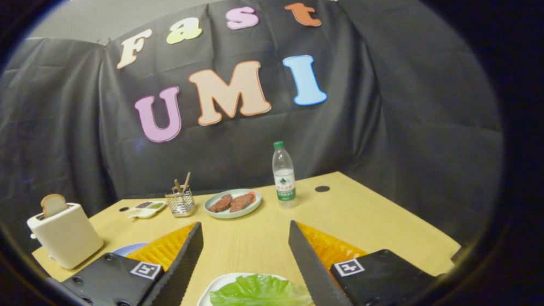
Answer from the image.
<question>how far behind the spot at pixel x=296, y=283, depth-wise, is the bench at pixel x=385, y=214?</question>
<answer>Approx. 14.2 centimetres.</answer>
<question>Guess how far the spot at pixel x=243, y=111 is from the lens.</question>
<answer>Approx. 84.6 centimetres.</answer>
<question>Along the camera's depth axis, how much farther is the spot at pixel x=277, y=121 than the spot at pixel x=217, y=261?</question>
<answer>Approx. 55.6 centimetres.</answer>
